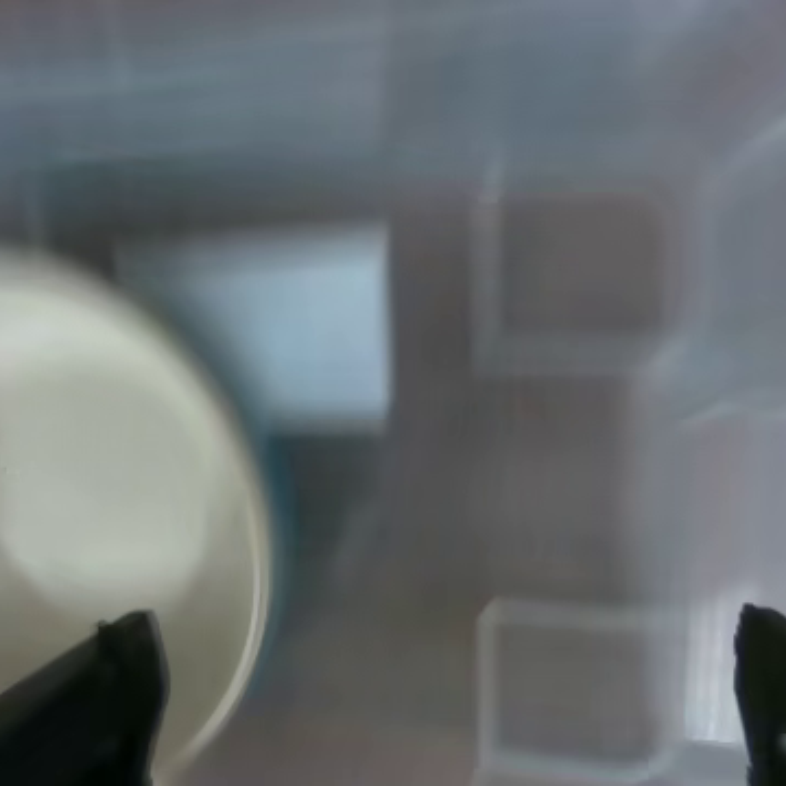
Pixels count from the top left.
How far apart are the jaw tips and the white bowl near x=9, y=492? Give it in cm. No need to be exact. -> 28 cm
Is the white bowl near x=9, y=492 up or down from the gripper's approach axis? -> down
